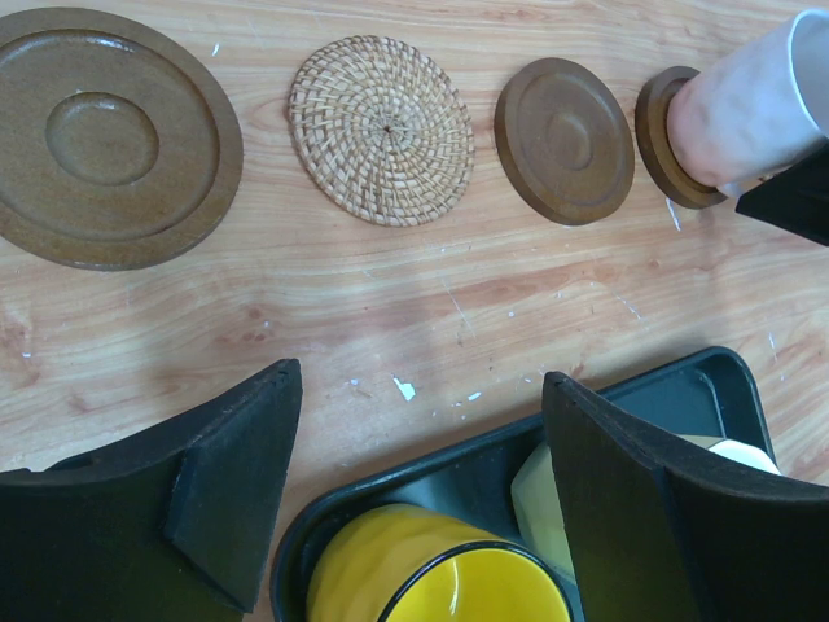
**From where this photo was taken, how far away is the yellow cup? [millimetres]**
approx. 175 millimeters

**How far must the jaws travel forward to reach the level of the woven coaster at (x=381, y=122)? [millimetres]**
approx. 170 millimeters

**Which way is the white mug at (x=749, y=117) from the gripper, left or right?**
right

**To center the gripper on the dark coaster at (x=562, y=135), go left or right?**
right

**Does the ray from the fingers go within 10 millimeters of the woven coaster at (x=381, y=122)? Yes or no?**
no

